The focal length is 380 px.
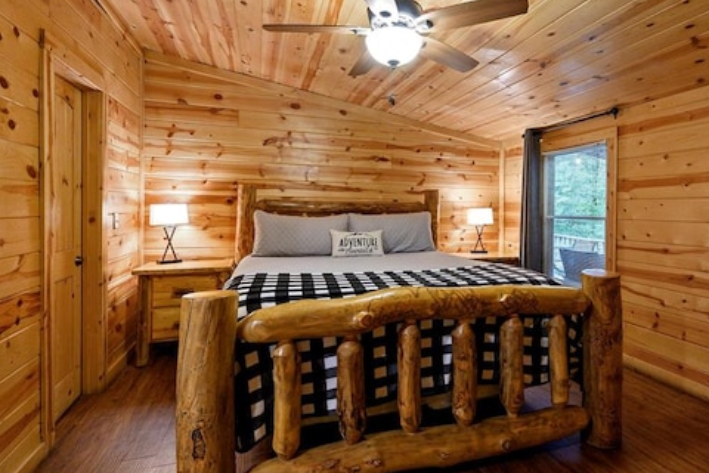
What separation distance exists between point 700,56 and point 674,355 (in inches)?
73.9

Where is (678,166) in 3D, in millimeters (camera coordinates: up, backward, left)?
(470, -2305, -2181)

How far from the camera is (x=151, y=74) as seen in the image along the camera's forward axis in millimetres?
3372

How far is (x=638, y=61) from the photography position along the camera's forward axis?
203cm

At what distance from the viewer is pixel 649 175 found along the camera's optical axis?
251cm

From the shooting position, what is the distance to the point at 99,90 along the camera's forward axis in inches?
97.5

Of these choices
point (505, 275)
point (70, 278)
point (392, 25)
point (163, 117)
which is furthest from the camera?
point (163, 117)

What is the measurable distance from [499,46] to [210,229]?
2821mm

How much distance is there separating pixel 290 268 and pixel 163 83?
2.13 metres

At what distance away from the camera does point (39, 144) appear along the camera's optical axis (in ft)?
5.89

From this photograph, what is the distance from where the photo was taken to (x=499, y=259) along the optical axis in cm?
370

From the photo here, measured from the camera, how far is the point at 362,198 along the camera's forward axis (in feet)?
12.7

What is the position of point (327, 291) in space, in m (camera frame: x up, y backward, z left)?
(-0.25, -1.81, 0.12)

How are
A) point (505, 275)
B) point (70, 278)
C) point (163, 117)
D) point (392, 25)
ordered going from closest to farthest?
point (392, 25) → point (505, 275) → point (70, 278) → point (163, 117)

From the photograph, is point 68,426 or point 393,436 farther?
point 68,426

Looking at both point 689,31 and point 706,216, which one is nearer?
point 689,31

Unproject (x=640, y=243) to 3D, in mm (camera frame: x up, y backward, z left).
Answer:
(-49, -2605, -2119)

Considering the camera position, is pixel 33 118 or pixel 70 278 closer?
pixel 33 118

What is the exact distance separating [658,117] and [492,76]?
120 centimetres

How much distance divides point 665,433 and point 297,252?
8.52 ft

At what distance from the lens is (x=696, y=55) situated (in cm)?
185

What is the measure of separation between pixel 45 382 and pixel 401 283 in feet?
5.53

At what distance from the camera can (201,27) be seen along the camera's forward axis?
2.65 m
